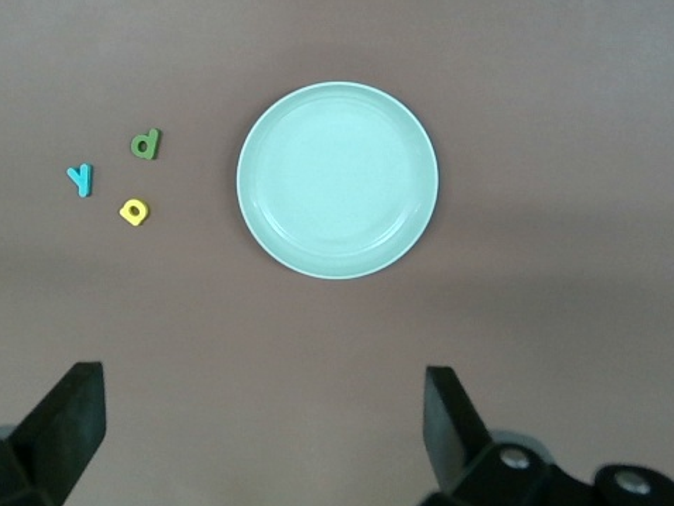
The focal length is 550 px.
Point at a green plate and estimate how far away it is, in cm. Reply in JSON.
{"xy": [337, 179], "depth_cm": 56.1}
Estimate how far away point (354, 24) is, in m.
0.54
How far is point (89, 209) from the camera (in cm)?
57.9
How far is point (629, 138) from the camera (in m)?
0.55
